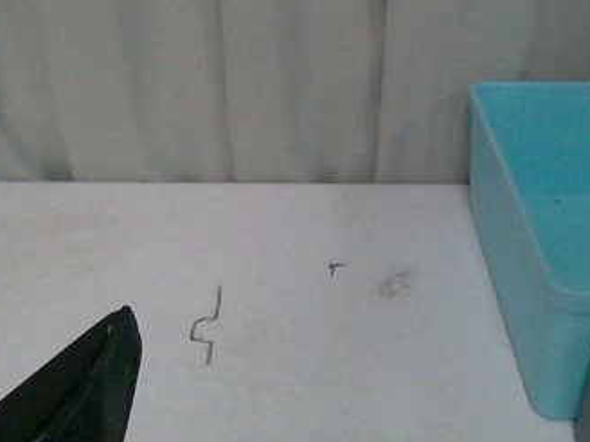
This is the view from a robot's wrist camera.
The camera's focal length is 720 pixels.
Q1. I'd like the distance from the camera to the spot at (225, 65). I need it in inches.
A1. 20.7 in

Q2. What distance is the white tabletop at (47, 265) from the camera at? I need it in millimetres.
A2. 529 mm

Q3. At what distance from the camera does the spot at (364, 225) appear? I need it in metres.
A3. 0.552 m

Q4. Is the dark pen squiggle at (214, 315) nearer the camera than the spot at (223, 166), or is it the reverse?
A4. the dark pen squiggle at (214, 315)

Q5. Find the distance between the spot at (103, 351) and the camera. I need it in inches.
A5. 3.6 in

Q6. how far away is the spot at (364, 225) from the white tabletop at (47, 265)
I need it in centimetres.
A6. 23.1 cm

